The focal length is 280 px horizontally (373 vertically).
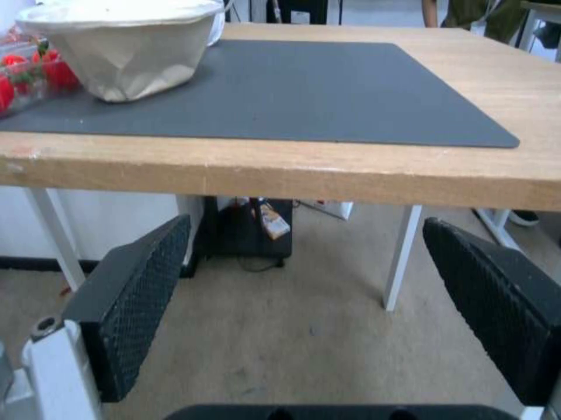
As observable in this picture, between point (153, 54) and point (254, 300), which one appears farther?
point (254, 300)

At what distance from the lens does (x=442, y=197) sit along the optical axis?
0.666ft

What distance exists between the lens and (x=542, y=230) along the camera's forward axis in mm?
1431

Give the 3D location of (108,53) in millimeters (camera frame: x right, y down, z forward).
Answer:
(-153, -106, 246)

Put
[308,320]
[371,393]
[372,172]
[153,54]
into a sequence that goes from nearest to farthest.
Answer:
[372,172] < [153,54] < [371,393] < [308,320]

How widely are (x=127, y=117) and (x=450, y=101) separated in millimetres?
347

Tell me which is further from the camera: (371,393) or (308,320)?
(308,320)

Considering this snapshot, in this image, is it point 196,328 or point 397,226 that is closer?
point 196,328

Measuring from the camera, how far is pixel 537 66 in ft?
1.48

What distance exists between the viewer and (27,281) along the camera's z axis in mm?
1134

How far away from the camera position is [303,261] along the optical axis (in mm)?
1244

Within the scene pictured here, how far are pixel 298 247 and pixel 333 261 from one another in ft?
0.56

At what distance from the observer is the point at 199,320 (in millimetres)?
1027

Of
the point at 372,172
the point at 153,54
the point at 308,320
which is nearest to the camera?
the point at 372,172

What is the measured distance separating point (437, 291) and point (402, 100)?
3.326ft

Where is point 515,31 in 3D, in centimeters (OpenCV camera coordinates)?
(123.7, -72.8, 148.1)

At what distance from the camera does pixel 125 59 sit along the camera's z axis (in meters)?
0.26

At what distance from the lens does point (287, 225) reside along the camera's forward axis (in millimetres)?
1249

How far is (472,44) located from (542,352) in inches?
27.49

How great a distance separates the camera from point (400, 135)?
0.819 ft

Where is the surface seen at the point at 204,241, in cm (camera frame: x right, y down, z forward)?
(-32.8, 9.1, 119.9)

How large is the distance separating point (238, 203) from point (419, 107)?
43.33 inches

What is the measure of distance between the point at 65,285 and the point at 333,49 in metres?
1.22
